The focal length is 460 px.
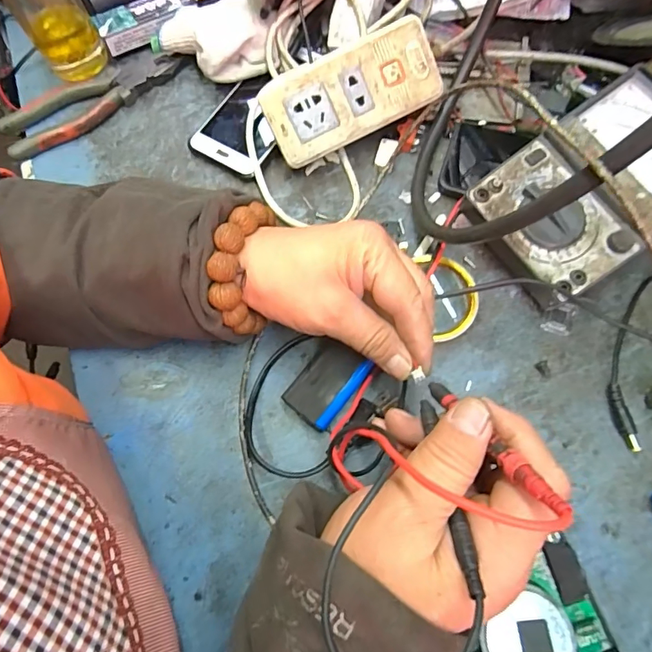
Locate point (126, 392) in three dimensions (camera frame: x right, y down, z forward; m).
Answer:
(-0.150, 0.048, 0.344)

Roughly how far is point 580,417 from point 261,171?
1.057 ft

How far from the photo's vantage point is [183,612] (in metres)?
0.293

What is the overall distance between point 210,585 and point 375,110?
0.371m

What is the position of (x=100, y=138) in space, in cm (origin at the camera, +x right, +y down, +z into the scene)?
(-21.9, -18.3, 42.9)

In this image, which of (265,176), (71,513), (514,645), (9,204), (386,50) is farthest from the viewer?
(265,176)

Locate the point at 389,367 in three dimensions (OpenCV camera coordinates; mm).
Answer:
(38, 24, 279)

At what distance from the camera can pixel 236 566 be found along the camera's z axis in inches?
11.83

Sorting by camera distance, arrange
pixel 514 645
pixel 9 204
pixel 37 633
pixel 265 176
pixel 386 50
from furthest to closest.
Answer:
pixel 265 176 > pixel 386 50 > pixel 9 204 > pixel 514 645 > pixel 37 633

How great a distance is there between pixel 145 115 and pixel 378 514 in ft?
1.403

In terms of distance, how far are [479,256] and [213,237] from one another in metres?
0.222

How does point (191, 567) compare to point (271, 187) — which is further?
point (271, 187)

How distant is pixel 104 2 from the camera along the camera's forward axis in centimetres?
44.6

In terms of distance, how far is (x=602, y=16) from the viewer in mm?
430

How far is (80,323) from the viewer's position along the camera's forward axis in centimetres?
30.9

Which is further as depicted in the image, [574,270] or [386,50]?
[386,50]

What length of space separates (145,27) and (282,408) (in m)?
0.411

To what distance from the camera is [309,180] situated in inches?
16.01

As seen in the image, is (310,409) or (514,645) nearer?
(514,645)

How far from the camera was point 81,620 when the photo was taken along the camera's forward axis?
18.2 centimetres

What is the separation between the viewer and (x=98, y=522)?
217 millimetres

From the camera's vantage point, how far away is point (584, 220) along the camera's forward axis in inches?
12.96

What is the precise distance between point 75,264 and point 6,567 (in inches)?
6.94
